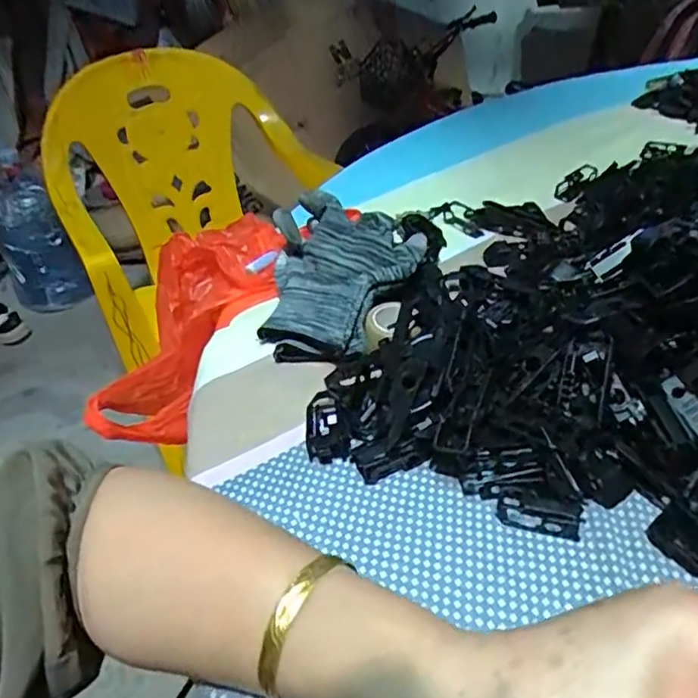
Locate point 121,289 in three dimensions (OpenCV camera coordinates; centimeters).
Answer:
(-39.7, -10.4, 104.5)

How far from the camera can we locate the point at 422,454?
32.4cm

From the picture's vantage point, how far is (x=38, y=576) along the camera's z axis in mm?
231

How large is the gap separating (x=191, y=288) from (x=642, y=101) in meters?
0.589

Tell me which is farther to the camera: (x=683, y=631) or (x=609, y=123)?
(x=609, y=123)

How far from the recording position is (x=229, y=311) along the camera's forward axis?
1.561 feet

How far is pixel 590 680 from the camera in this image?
15.3 centimetres

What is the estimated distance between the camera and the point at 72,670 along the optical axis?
243 mm

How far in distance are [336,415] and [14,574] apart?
0.186 metres

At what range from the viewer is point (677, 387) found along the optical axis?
0.985 feet

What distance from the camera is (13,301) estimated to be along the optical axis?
2.394 m

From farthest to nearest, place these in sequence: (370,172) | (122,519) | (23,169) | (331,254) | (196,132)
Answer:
(23,169) → (196,132) → (370,172) → (331,254) → (122,519)

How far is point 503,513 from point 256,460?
5.53 inches

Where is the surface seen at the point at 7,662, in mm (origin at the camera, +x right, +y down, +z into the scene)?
(-124, 114, 217)

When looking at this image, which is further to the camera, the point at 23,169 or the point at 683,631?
the point at 23,169

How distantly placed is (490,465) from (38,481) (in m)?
0.209

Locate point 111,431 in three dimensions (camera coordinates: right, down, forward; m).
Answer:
(-0.158, 0.055, 0.400)

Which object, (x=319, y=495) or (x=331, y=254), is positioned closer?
(x=319, y=495)

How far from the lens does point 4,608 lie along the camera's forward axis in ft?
0.725

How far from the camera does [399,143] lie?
29.13 inches

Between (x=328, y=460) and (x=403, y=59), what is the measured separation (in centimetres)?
207.9

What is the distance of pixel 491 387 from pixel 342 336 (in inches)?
4.61

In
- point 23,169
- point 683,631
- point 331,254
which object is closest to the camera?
point 683,631
